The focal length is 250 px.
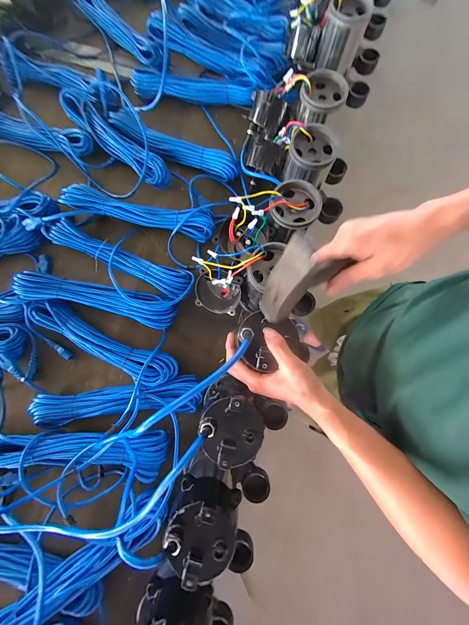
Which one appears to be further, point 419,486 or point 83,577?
point 83,577

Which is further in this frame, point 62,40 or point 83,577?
point 62,40

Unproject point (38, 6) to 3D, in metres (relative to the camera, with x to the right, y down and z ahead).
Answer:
(-0.576, -0.900, 0.745)

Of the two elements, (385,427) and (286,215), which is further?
(286,215)

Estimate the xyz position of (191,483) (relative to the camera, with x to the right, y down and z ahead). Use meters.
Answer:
(-0.062, 0.243, 0.360)

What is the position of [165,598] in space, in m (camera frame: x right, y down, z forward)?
(-0.087, 0.362, 0.321)

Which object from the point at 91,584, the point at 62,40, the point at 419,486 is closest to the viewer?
the point at 419,486

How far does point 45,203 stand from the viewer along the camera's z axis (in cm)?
60.7

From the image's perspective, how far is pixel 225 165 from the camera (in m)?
0.63

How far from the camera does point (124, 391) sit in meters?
0.54

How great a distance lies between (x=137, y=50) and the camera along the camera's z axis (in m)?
0.71

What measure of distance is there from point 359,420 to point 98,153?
820 mm

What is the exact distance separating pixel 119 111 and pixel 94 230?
31.9cm

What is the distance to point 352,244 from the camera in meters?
0.28

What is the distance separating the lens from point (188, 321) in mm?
594

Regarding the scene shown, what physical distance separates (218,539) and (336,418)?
0.675 feet

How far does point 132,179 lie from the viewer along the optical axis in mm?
676

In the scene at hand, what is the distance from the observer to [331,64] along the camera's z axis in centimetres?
60.9

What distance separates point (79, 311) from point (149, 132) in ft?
1.55

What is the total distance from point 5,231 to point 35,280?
173mm

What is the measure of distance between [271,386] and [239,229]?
1.030 ft

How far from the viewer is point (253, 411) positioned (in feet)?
1.08

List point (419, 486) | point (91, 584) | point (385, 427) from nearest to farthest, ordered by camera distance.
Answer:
point (419, 486), point (385, 427), point (91, 584)
